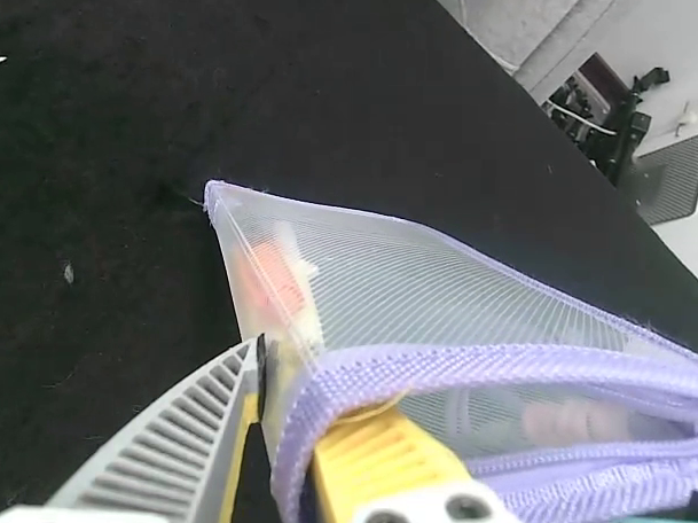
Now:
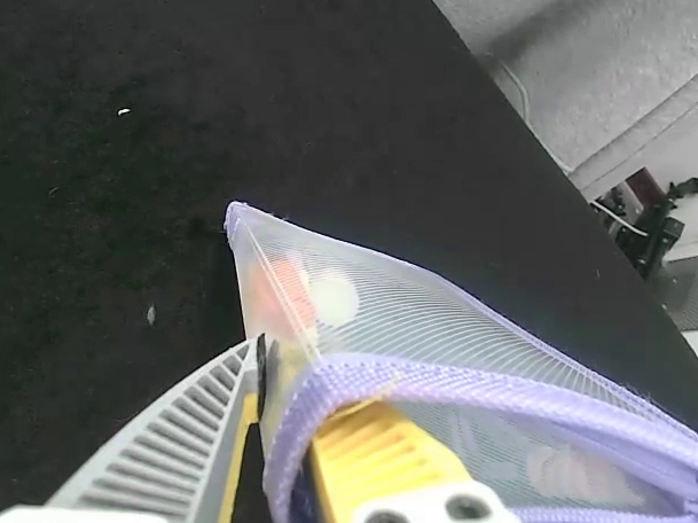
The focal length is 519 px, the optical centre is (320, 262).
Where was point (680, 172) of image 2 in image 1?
[639, 63]
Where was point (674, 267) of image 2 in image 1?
[644, 162]
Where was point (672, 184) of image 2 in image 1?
[636, 77]
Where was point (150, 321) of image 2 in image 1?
[69, 277]
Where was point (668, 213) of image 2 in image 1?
[634, 108]
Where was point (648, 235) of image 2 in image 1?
[616, 134]
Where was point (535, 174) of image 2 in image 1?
[468, 71]
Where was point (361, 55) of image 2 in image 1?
out of view
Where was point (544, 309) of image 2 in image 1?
[493, 207]
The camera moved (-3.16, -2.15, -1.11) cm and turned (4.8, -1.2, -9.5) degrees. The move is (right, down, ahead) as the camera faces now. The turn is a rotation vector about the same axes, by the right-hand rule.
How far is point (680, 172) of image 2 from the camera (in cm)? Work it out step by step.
Match in image 1: (639, 63)
Lens distortion: small
With the camera's turn undone = (639, 63) rotated by (-4.8, 1.2, 9.5) degrees = (671, 164)
Disparity in x = 671 − 680 = -9 px, too small to triangulate
Estimated depth ≈ 185.7 cm
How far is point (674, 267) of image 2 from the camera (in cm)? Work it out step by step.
Match in image 1: (644, 162)
Lens distortion: small
With the camera's turn undone = (644, 162) rotated by (-4.8, 1.2, 9.5) degrees = (665, 261)
Disparity in x = 665 − 674 = -9 px, too small to triangulate
Estimated depth ≈ 161.1 cm
